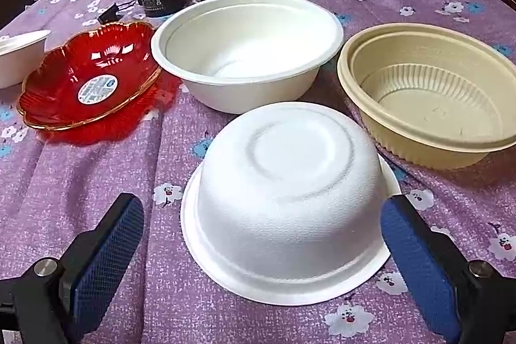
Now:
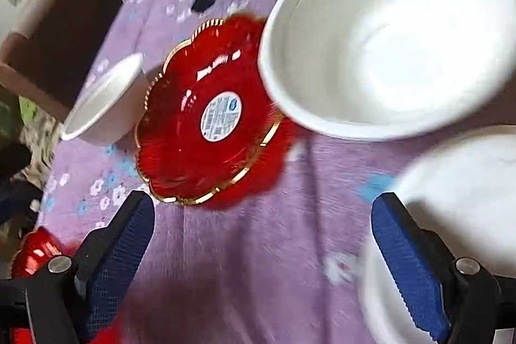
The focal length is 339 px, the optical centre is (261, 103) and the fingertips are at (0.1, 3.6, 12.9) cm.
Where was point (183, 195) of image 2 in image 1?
[49, 124]
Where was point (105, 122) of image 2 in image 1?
out of view
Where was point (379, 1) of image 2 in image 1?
[245, 39]
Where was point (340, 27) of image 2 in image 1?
[212, 49]
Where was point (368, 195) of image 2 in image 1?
[199, 151]
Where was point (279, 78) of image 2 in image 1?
[162, 52]
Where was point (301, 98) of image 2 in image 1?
[175, 65]
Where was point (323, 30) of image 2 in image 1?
[199, 45]
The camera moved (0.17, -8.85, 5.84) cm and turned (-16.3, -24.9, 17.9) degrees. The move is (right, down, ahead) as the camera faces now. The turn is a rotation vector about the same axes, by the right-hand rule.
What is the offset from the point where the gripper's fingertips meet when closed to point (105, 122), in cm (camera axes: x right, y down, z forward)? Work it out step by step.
In image 1: out of view, so can't triangulate
Depth ≈ 30.8 cm
Right of the camera ≈ -15.4 cm
Down from the camera ≈ 1.8 cm
From the fingertips = (right, down, depth) - fingertips = (-15.4, 1.8, 30.8) - (0.1, 3.6, 12.9) = (-15.5, -1.8, 17.9) cm
Between the fingers? no
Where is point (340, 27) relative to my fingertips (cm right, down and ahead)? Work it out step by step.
In image 1: (212, 49)
Lens distortion: small
Corrected for the turn = (212, 49) rotated by (16.3, 24.9, -17.9) degrees = (330, -64)
Disparity in y = -64 - 27 = -91 px
Pixels from centre = -64 - 103 = -167 px
Depth = (focal length × move down - pixels from centre × move ahead) / disparity = (339 × (-8.85) - (-167) × 5.84) / (-91) = (-3000.15 - (-975.28)) / (-91) = -2024.87 / (-91) = 22.3 cm
Right of the camera ≈ 5.4 cm
Down from the camera ≈ -5.2 cm
From the fingertips = (right, down, depth) - fingertips = (5.4, -5.2, 22.3) - (0.1, 3.6, 12.9) = (5.3, -8.8, 9.4) cm
Between the fingers? no
